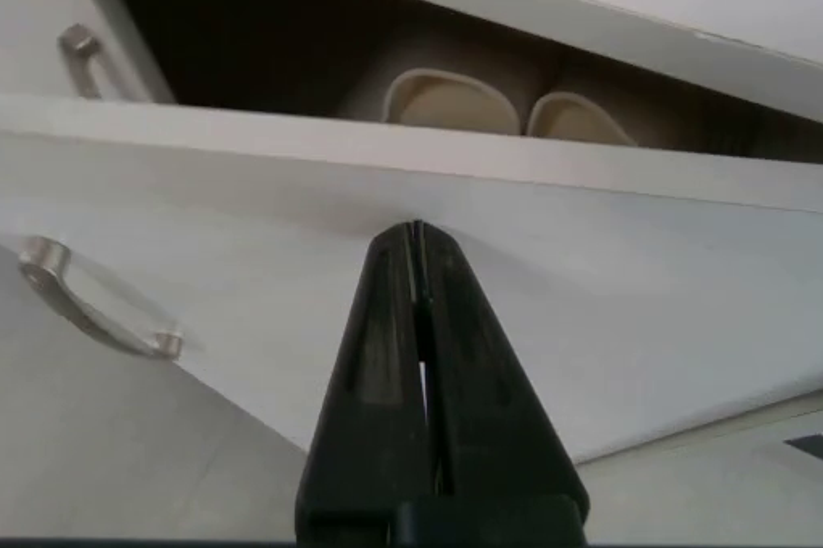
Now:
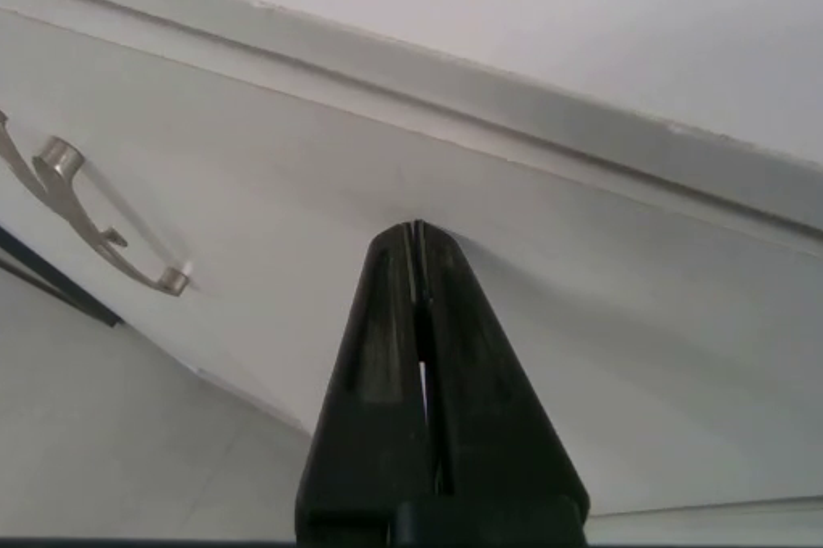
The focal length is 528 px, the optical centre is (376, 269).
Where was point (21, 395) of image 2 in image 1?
[37, 362]
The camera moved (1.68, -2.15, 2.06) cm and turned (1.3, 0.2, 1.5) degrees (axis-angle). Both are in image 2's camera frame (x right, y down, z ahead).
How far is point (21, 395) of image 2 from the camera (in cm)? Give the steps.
Match in image 1: (37, 362)
Lens distortion: small
Without the rotation = (37, 362) rotated by (-1.3, -0.2, -1.5) degrees = (36, 384)
Disparity in x = 36 - 21 = 15 px
Pixels from centre = 36 - 376 = -340 px
Depth = (focal length * move right - pixels from centre * move ahead) / disparity = (528 * 1.68 - (-340) * 2.06) / 15 = (887.04 - (-700.4)) / 15 = 1587.44 / 15 = 105.8 cm
